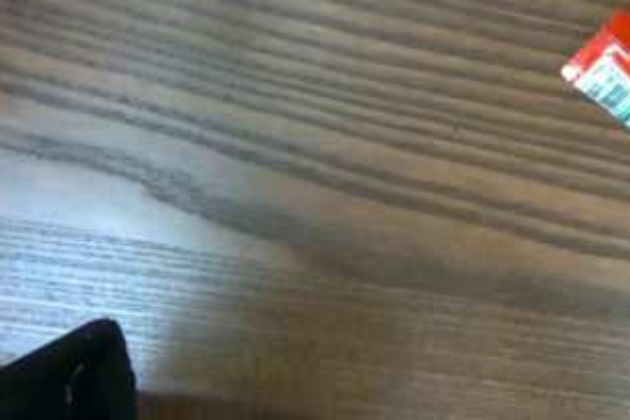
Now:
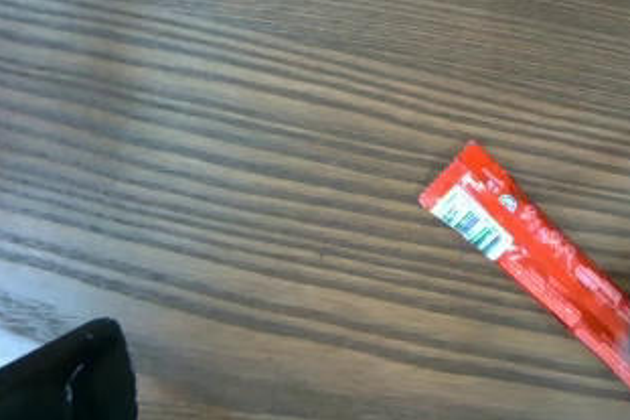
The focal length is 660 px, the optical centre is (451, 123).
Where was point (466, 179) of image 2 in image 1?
[615, 50]
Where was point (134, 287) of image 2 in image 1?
[268, 157]
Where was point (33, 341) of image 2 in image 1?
[175, 210]
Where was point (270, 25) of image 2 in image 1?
out of view
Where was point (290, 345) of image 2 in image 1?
[423, 221]
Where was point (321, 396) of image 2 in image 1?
[454, 273]
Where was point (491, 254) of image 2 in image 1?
out of view
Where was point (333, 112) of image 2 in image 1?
out of view
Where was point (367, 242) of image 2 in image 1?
[503, 116]
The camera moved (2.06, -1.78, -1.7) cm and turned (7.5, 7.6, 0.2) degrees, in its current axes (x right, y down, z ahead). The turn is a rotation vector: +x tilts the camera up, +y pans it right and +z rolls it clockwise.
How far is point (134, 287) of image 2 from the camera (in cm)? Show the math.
In image 1: (268, 157)
Lens distortion: small
Corrected for the turn = (268, 157) rotated by (-7.5, -7.6, -0.2) degrees = (166, 249)
Parallax in y = 249 - 287 = -38 px
Pixels from centre = 249 - 123 = 126 px
Depth = (focal length * move down - pixels from centre * move ahead) / parallax = (660 * (-1.78) - 126 * (-1.7)) / (-38) = (-1174.8 - (-214.2)) / (-38) = -960.6 / (-38) = 25.3 cm
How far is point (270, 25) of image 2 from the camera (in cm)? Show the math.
In image 1: out of view, so can't triangulate
Depth by eye ~ 26.3 cm
